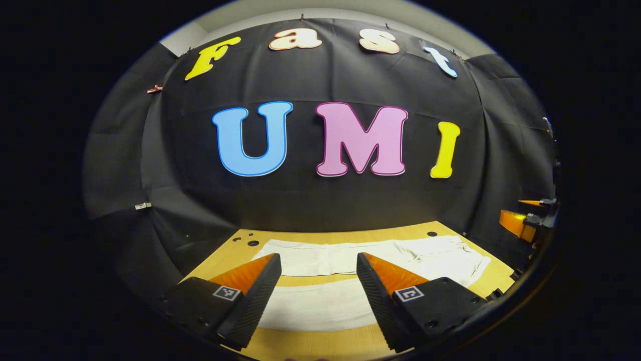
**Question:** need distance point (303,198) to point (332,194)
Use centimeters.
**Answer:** Approx. 11.4 centimeters.

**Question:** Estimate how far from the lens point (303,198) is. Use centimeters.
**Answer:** Approx. 61.9 centimeters.

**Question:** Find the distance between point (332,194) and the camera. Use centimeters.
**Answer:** Approx. 61.3 centimeters.

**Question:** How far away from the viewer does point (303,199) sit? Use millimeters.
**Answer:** Approx. 620 millimeters.

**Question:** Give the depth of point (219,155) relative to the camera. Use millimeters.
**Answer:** Approx. 532 millimeters.

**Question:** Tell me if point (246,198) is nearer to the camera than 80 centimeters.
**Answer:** Yes.

